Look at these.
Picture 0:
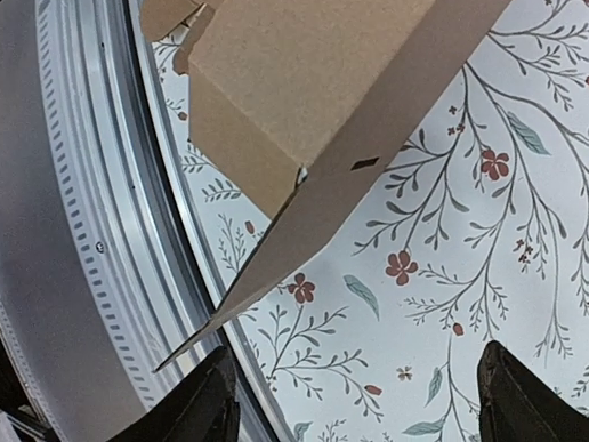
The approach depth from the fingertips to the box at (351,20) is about forty-two millimetres.
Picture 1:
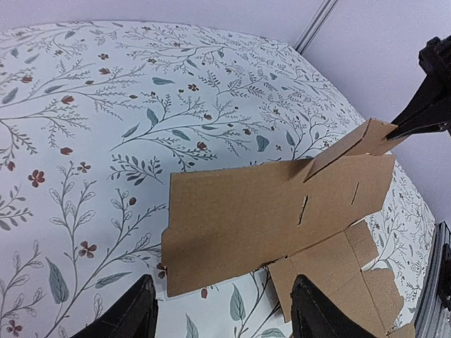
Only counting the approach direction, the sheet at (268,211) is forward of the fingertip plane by eighty-two millimetres.
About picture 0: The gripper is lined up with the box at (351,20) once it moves one millimetre left and eighty-one millimetres up.
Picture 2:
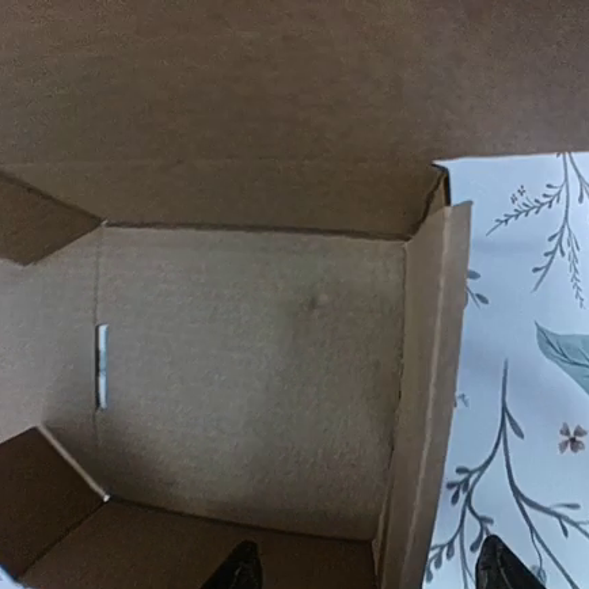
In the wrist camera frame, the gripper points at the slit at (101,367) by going up.
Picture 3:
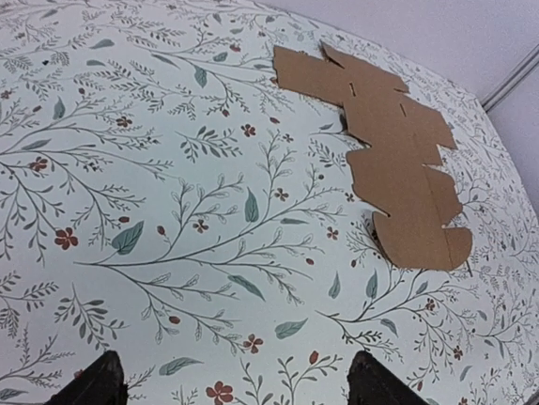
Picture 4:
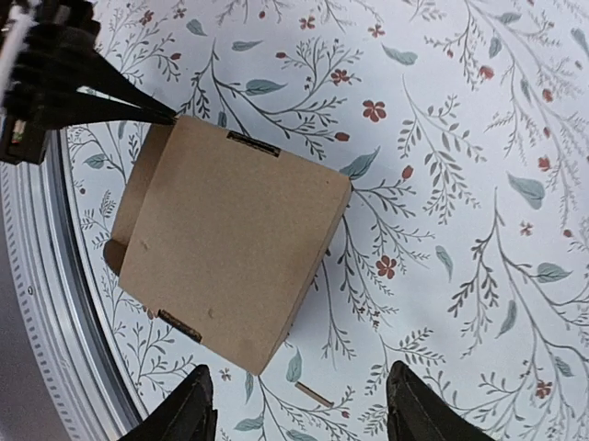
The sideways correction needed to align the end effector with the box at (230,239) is thirty-three millimetres left.
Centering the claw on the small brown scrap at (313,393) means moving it twelve millimetres right and one hundred nine millimetres down.
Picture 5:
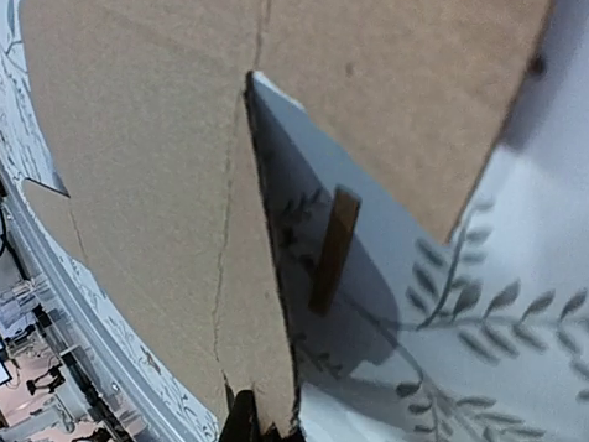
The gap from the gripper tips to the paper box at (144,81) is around eighty-three millimetres.
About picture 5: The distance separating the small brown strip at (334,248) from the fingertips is forty-nine millimetres.
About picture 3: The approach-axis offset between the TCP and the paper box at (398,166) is three hundred twelve millimetres.
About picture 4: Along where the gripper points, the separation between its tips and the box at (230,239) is seventy-two millimetres.
